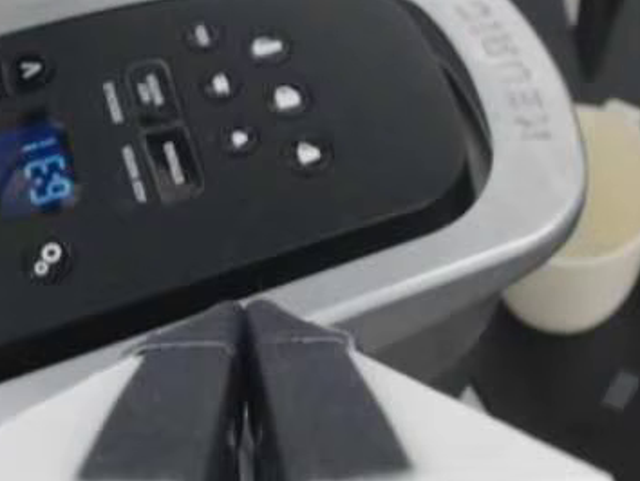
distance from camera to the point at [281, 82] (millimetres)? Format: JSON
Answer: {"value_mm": 256}
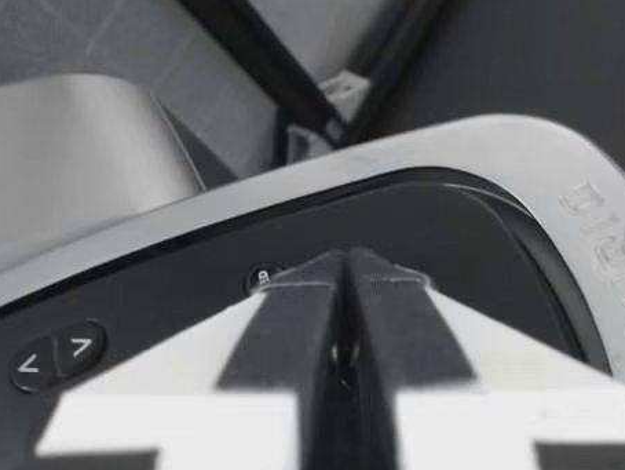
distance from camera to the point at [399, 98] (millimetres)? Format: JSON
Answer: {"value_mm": 529}
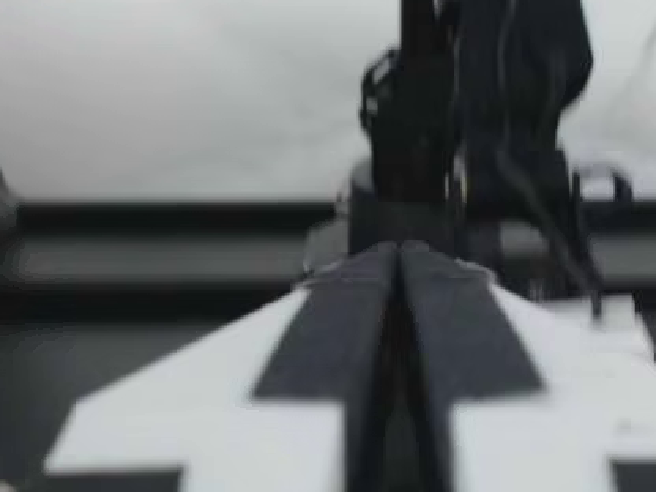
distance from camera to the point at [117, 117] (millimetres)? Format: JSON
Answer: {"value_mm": 1013}
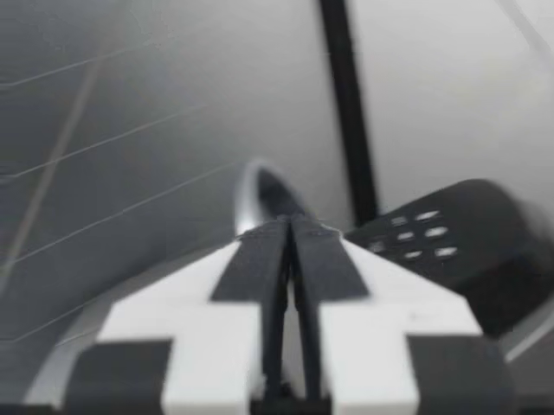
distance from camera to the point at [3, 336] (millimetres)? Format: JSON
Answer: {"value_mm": 329}
